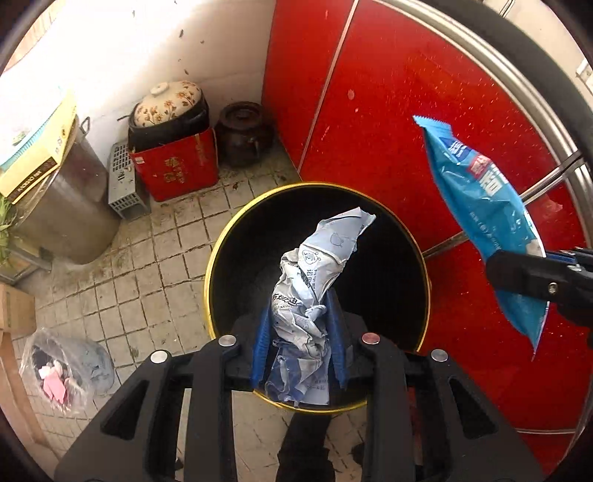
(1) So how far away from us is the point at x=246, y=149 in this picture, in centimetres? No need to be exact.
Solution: 71 centimetres
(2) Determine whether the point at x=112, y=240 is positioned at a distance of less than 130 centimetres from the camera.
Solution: yes
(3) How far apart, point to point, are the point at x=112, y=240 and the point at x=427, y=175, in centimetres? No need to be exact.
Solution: 92 centimetres
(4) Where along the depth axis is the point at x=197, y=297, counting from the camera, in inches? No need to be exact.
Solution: 25 inches
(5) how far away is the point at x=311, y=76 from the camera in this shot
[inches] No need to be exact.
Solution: 17 inches
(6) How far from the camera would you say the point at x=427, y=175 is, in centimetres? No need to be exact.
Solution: 28 centimetres
